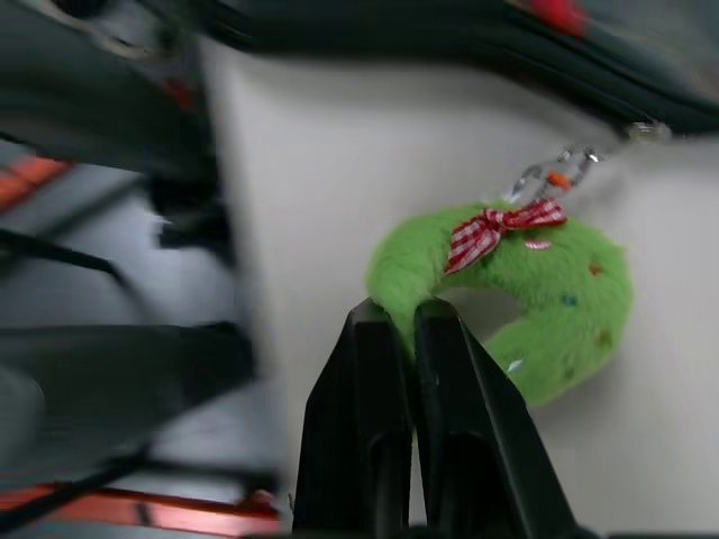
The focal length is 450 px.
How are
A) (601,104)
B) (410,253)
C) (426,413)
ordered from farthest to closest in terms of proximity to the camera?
(601,104) → (410,253) → (426,413)

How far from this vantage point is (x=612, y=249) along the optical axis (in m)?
0.10

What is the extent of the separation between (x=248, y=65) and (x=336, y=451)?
12.2 centimetres

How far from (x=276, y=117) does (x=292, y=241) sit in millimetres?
40

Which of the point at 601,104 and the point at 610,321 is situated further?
the point at 601,104

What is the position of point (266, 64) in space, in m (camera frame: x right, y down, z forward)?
(-0.028, -0.065, 0.139)

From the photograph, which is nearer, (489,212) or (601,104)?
(489,212)

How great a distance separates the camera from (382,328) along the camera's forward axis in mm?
77

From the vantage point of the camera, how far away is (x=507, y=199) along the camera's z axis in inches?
5.09

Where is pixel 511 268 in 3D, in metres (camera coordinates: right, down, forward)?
(0.035, 0.000, 0.100)

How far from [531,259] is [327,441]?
63 mm

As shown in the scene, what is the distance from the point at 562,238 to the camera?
10.0 cm

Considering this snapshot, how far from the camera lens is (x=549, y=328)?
97 mm

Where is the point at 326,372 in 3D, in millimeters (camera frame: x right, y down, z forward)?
(-5, 17, 75)

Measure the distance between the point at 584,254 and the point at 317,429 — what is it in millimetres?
71

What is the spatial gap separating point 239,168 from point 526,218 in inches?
3.24

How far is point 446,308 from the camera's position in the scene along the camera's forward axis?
0.272ft

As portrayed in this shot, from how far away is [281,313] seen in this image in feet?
0.41

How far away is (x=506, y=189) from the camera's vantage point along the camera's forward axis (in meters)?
0.13

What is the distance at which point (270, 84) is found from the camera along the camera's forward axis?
0.453 ft

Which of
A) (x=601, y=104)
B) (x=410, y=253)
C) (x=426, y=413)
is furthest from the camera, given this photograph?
(x=601, y=104)

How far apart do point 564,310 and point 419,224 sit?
38 mm

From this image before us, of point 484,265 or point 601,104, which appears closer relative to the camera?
point 484,265
